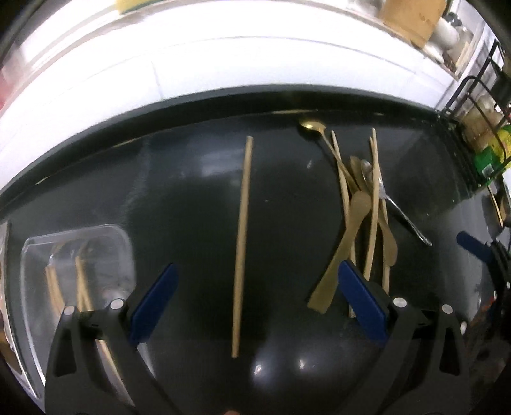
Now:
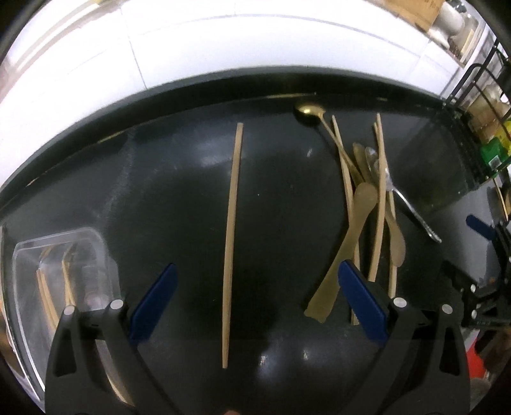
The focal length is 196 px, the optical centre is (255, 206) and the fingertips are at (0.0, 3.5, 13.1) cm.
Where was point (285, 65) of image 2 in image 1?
[290, 84]
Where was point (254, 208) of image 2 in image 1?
[260, 213]
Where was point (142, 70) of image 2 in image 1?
[161, 83]
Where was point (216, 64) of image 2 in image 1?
[229, 81]
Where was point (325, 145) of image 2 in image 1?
[325, 157]
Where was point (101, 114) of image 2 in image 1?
[117, 120]
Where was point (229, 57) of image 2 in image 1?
[241, 75]
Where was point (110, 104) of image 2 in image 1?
[127, 112]
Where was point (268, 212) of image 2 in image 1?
[273, 216]
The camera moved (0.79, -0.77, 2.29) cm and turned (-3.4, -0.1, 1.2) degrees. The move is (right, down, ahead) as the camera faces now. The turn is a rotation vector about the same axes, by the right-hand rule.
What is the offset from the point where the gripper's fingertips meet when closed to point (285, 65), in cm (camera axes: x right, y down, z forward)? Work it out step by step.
Match in image 1: (290, 84)
Lens distortion: too large to triangulate
Estimated depth: about 21.0 cm
Right of the camera: about 4.0 cm
Down from the camera: about -18.8 cm
From the fingertips = (right, down, depth) - fingertips = (4.0, -18.8, 21.0) - (0.0, 3.5, 13.1) = (4.0, -22.3, 7.9) cm
Would the fingertips close on that exact spot? no
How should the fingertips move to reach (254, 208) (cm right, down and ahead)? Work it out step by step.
Match in image 1: (260, 213)
Lens distortion: small
With the camera's turn undone = (260, 213) rotated by (3.4, 0.1, -1.2) degrees = (260, 201)
Disparity in y = 201 - 208 = -7 px, too small to triangulate
Estimated depth: about 17.5 cm
Right of the camera = (x - centre x) * depth / focal length = (254 - 255) * 17.5 / 196 = -0.1 cm
Down from the camera = (y - centre y) * depth / focal length = (208 - 206) * 17.5 / 196 = 0.2 cm
From the fingertips = (right, down, depth) - fingertips = (-0.1, 0.2, 17.5) - (0.0, 3.5, 13.1) = (-0.1, -3.3, 4.4) cm
Would the fingertips close on that exact spot? no
